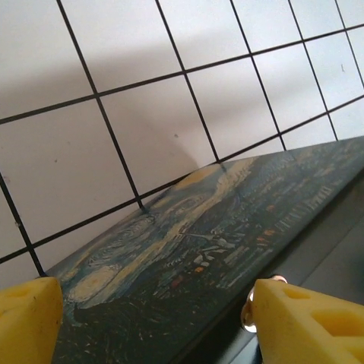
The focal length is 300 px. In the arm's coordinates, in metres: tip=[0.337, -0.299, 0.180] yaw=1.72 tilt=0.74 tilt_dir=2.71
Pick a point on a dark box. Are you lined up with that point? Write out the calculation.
Dark box: pixel (359, 251)
Where the gripper would land if lowered straight down: (62, 250)
Gap right in the image ~ 0.116 m
Gap up in the image ~ 0.008 m
Image right, in the arm's axes = (cos(yaw), sin(yaw)) = (cos(1.72), sin(1.72)) = (-0.149, 0.989)
Image up, in the arm's axes = (-sin(yaw), cos(yaw)) = (-0.989, -0.149)
Move = gap right * image right + gap up * image up = 0.116 * (-0.149, 0.989) + 0.008 * (-0.989, -0.149) = (-0.025, 0.114) m
New position = tip + move = (0.337, -0.299) + (-0.025, 0.114) = (0.312, -0.185) m
Distance to move = sqrt((-0.025)**2 + 0.114**2) = 0.117 m
Lined up (within 0.02 m)? 0.117 >= 0.02, so no
